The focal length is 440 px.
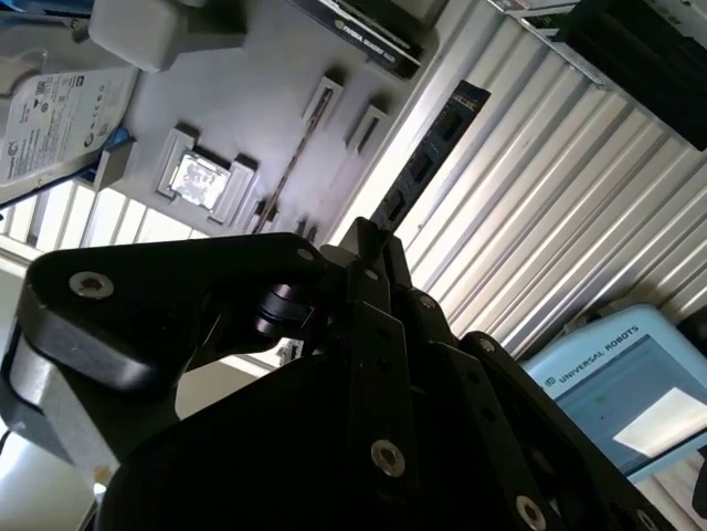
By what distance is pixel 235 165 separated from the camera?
0.319m

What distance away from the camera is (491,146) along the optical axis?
0.331 m

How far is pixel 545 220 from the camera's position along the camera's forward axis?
0.360 meters

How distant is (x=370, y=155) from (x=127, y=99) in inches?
6.84

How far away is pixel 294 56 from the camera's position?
0.295m

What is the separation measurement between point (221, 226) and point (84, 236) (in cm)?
12.6

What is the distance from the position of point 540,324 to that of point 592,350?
49mm

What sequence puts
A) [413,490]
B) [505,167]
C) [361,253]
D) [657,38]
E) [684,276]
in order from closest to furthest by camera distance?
1. [413,490]
2. [361,253]
3. [657,38]
4. [505,167]
5. [684,276]

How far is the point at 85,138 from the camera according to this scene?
0.271 meters

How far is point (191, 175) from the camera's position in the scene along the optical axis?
1.055ft

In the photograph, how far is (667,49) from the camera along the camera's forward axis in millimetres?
164

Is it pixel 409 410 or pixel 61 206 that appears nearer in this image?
pixel 409 410

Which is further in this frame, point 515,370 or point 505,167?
point 505,167

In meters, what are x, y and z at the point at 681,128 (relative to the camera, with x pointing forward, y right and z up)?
(0.193, 0.147, 0.061)

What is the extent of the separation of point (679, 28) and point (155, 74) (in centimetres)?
29.5

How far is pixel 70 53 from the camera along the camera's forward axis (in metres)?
0.217

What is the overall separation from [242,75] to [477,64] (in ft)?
0.538

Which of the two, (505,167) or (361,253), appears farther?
(505,167)

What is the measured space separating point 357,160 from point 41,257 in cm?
27.5

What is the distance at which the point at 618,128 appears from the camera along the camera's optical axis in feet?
1.063

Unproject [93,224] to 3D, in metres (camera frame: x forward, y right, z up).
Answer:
(0.360, -0.215, 0.034)

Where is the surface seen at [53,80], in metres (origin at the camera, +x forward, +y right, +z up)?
(0.215, -0.148, 0.092)

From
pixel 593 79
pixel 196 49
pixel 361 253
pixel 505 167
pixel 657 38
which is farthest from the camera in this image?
pixel 505 167
